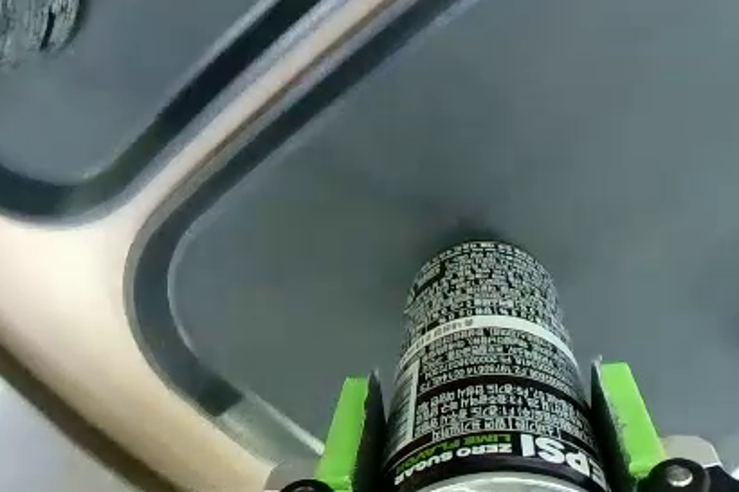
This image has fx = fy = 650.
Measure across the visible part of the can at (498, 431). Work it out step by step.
Actual span ≈ 4.0 cm
Opposite edges: (388, 431), (592, 431)
Apparent span = 592 − 388 = 204 px
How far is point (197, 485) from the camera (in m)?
0.271
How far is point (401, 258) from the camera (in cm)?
23.0
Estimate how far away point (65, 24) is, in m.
0.169
